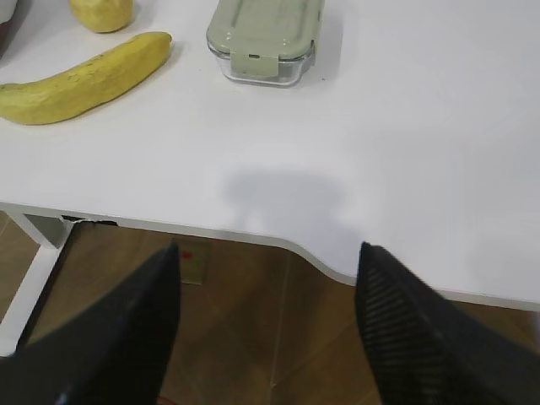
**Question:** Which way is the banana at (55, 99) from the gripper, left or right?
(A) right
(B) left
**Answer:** (B) left

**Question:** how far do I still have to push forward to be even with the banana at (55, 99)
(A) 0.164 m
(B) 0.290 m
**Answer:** (B) 0.290 m

